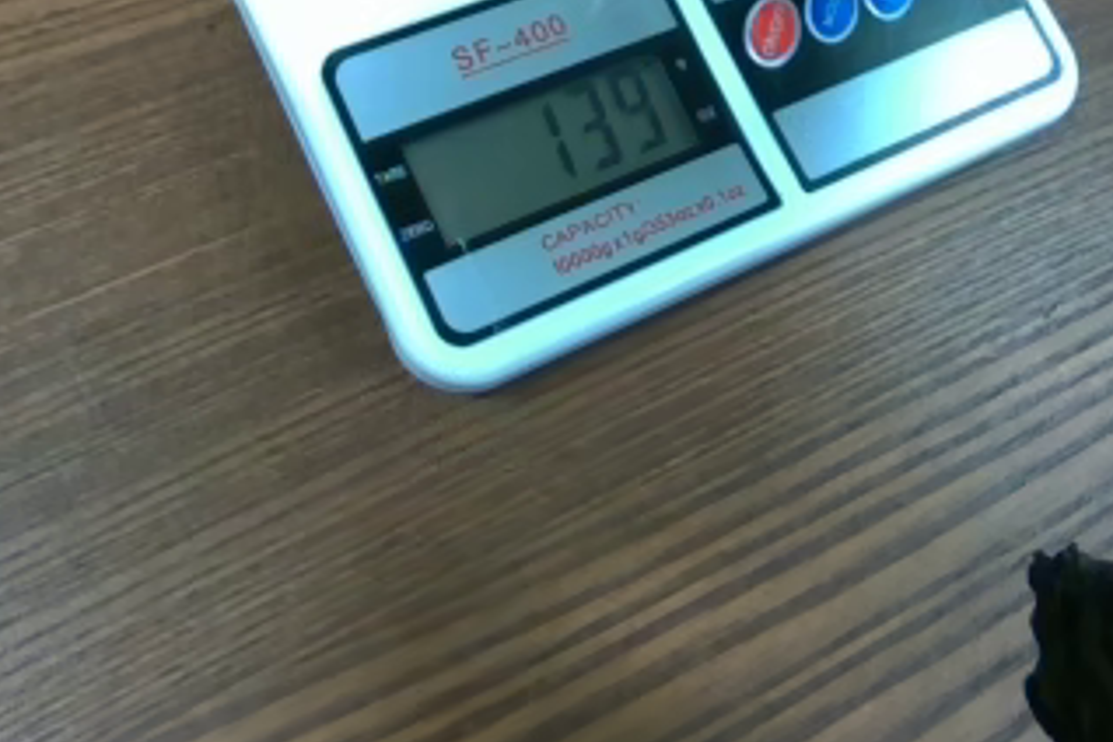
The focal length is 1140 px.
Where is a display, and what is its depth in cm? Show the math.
Location: (565, 141)
Opposite edges: (531, 95), (571, 196)
Apparent span = √((571 - 531)² + (196 - 95)²) = 109 px
Physical span ≈ 1.9 cm
Distance from the camera = focal length × physical span / apparent span = 1140 × 1.9 / 109 = 19.9 cm
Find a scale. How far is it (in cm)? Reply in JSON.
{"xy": [649, 19], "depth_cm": 21.1}
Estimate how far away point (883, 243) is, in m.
0.227
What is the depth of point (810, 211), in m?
0.208
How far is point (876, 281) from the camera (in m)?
0.223
